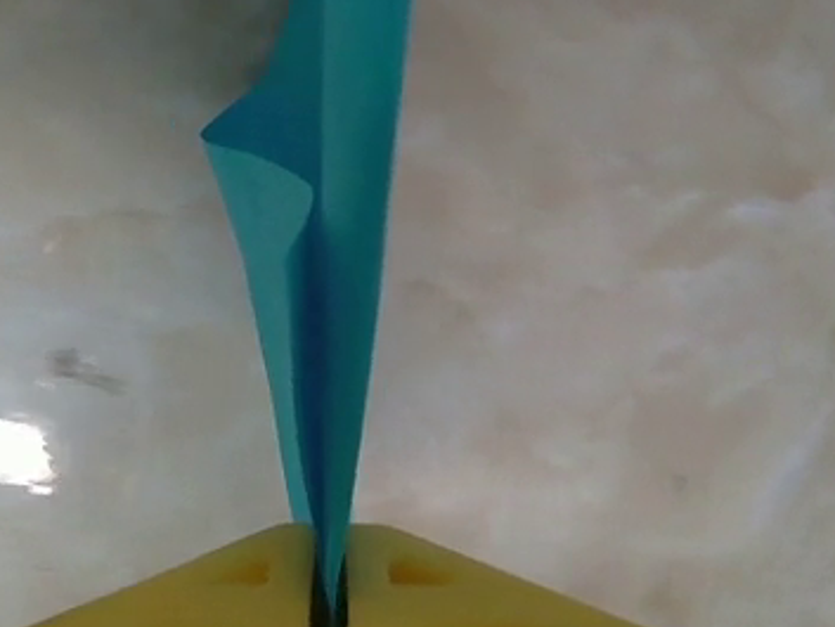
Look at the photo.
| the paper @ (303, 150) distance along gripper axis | 6.9 centimetres |
